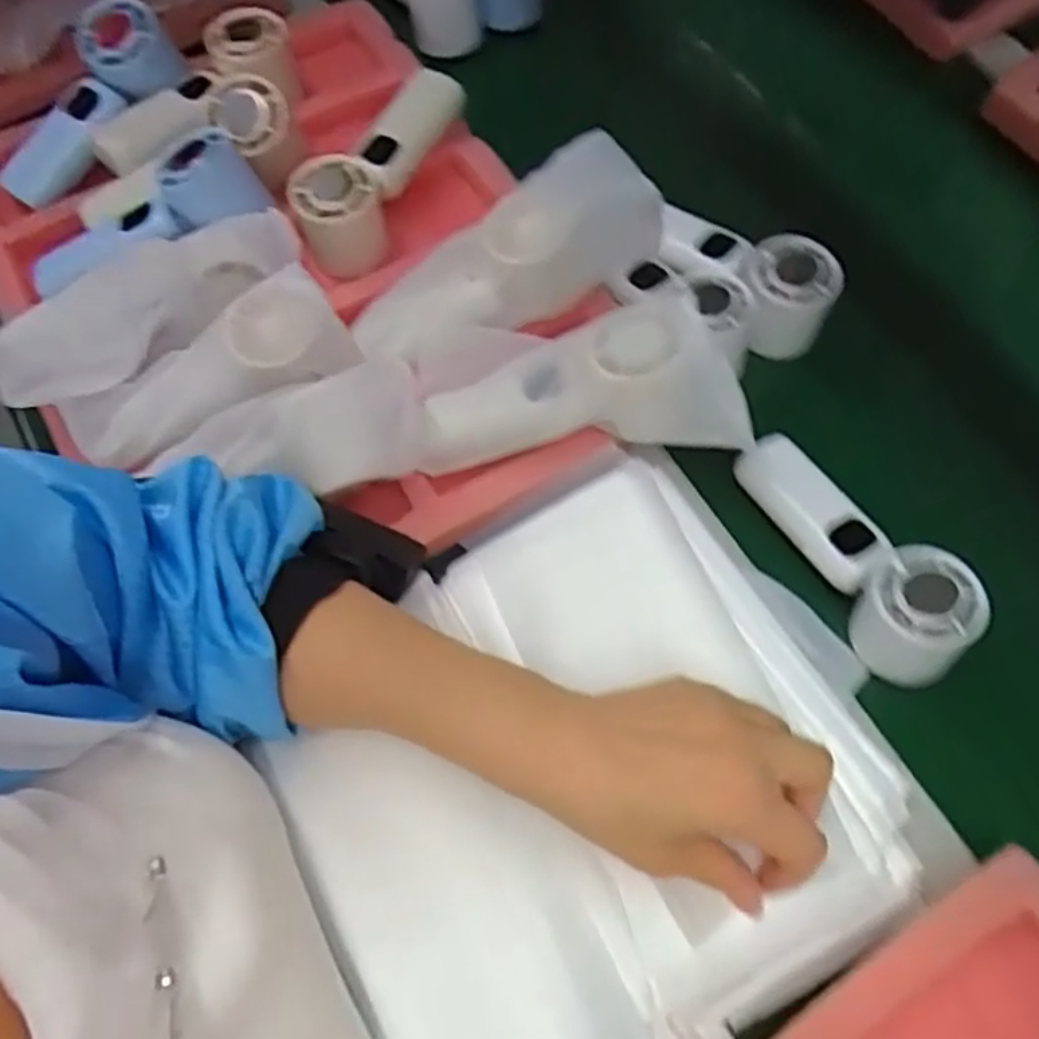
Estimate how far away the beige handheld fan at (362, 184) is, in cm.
55.3
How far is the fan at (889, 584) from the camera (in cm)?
45.7
